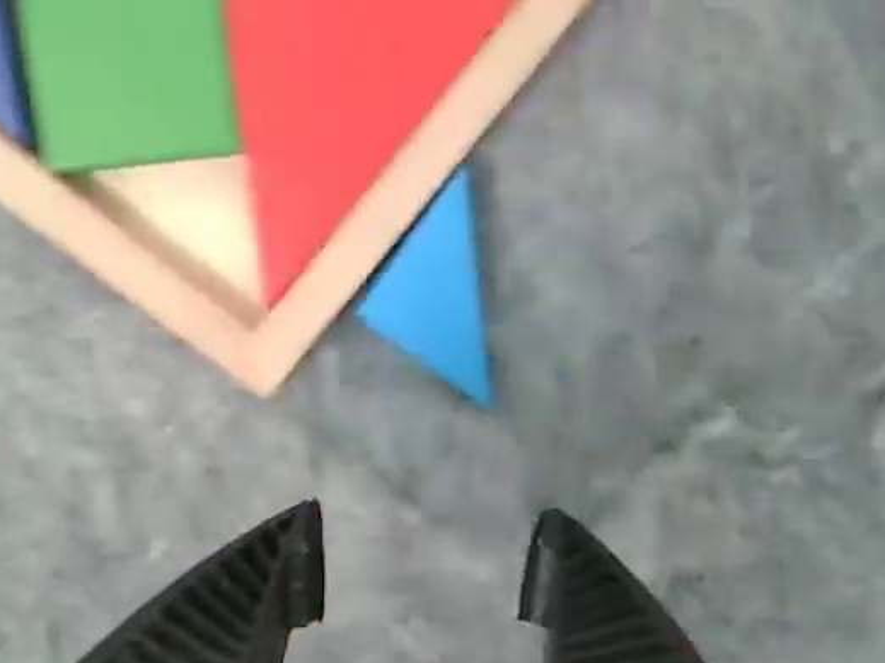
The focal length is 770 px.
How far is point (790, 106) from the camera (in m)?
0.157
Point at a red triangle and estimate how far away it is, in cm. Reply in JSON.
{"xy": [348, 104], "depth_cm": 14.3}
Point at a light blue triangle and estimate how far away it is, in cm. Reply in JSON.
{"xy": [432, 292], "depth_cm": 15.3}
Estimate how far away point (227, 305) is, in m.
0.154
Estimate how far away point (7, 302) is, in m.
0.159
